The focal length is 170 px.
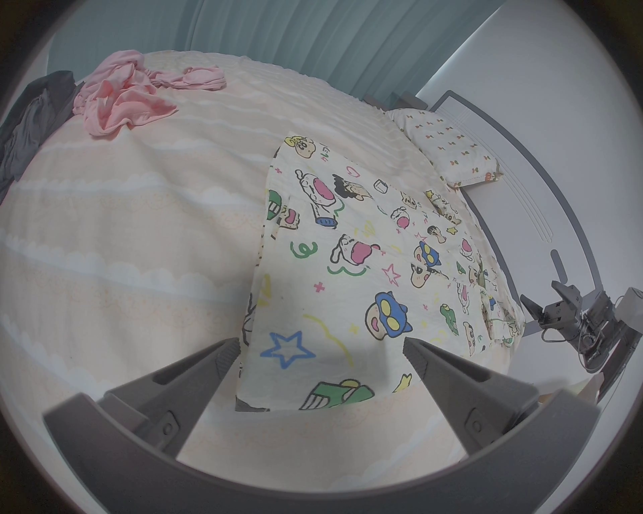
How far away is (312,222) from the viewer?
146 millimetres

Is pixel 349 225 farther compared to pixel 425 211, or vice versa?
pixel 425 211

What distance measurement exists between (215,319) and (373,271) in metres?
0.126

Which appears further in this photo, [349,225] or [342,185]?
[342,185]

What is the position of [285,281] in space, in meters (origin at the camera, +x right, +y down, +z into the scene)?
(-0.022, 0.016, 0.110)

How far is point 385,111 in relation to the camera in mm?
840

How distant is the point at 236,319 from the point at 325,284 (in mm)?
63

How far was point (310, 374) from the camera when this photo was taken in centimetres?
8.7

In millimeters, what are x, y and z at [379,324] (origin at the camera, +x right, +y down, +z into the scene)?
(45, 51, 123)

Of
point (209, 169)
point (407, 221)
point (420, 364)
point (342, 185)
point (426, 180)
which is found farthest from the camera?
point (426, 180)

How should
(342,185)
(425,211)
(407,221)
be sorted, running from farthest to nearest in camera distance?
(425,211)
(407,221)
(342,185)

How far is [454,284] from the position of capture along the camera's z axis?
21.3 cm

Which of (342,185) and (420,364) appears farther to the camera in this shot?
(342,185)

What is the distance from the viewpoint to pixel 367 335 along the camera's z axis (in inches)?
4.49

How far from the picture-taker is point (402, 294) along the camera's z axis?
0.511 ft

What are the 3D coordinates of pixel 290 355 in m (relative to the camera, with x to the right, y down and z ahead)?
(-0.017, 0.056, 0.089)

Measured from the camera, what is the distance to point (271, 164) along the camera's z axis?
17.2 centimetres

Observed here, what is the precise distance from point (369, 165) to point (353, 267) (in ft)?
0.809

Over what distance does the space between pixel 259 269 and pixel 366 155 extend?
31.4 cm

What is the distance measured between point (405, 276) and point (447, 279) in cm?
9.6

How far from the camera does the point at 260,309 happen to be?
9.6cm

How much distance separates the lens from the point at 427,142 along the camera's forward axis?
66.5 centimetres

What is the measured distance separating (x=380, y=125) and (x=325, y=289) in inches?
30.33
